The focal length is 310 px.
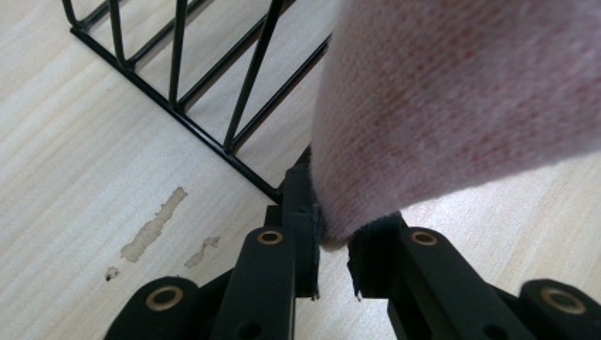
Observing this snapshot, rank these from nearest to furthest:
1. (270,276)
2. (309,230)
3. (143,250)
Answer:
(270,276) → (309,230) → (143,250)

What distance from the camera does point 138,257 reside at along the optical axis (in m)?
0.137

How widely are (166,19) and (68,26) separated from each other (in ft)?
0.154

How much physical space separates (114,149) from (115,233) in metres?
0.039

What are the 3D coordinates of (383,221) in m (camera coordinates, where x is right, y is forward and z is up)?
(0.021, 0.079, -0.013)

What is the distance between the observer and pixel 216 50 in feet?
0.514

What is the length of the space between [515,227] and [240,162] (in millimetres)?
144

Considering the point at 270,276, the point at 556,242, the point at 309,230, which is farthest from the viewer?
the point at 556,242

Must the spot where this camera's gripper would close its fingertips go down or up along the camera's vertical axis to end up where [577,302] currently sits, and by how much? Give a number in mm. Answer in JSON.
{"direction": "down", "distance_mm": 16}

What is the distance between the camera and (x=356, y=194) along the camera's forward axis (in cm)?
7.7

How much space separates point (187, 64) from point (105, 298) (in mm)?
114

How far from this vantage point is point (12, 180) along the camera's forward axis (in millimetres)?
137

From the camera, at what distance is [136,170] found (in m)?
0.143

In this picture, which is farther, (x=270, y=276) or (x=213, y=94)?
(x=213, y=94)

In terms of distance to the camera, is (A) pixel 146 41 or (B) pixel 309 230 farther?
(A) pixel 146 41

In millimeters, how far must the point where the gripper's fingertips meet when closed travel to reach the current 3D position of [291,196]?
29

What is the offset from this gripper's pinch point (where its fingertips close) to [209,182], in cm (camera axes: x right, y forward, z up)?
(-5.3, 3.2, 0.2)

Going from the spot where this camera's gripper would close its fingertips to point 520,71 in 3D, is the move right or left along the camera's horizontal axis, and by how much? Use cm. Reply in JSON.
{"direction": "right", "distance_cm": 2.5}

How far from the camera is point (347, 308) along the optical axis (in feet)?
0.469

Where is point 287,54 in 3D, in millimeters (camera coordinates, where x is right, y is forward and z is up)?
(-7, 161, 60)

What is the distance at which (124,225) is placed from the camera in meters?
0.138

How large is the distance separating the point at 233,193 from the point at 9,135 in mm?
105

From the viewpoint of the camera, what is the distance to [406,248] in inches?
2.74

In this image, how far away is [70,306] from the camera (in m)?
0.131

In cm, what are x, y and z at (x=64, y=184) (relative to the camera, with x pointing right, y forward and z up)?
(-10.7, 13.9, -0.7)

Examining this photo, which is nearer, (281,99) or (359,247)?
(359,247)
